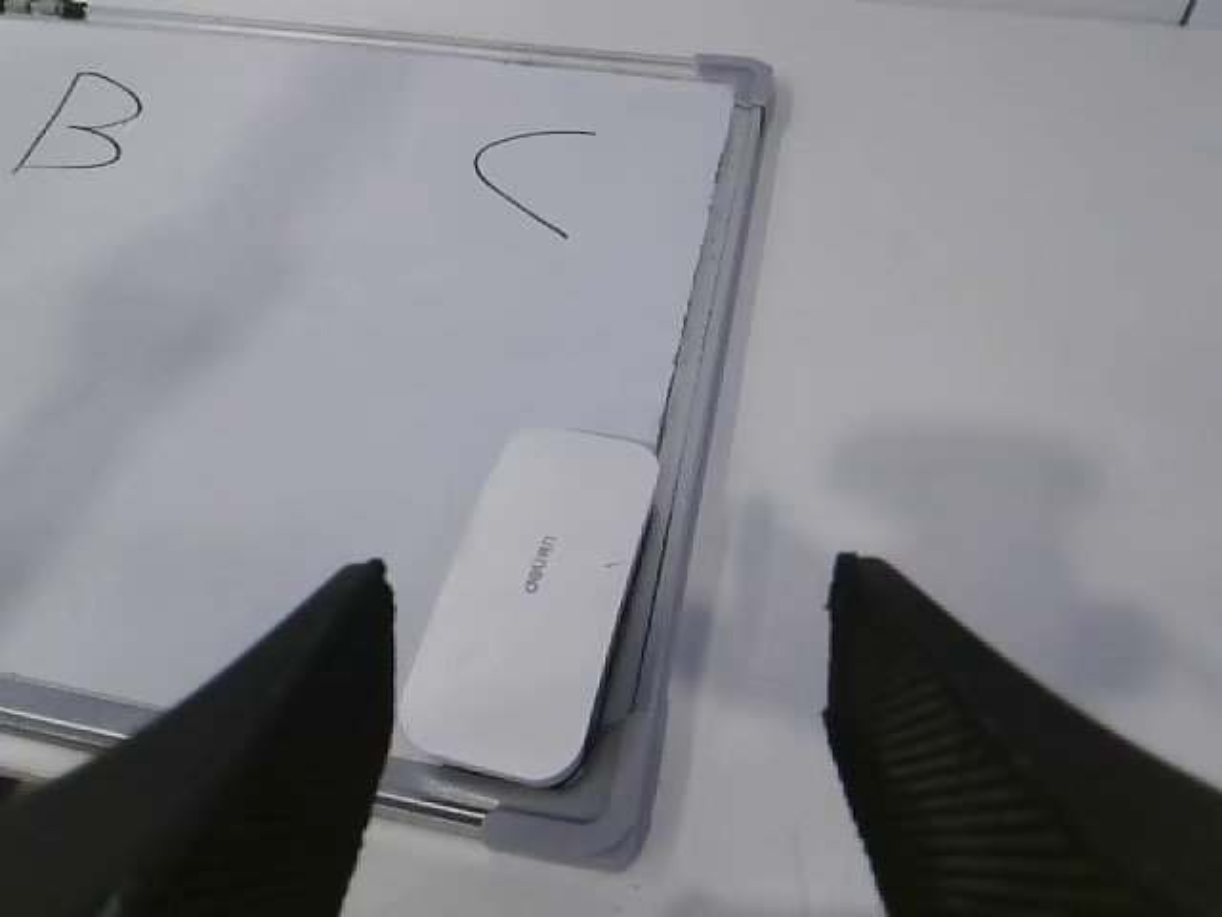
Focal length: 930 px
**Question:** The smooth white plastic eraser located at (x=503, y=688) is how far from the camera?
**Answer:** Around 30.6 cm.

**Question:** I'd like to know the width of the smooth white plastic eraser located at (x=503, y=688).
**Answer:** Around 6.5 cm.

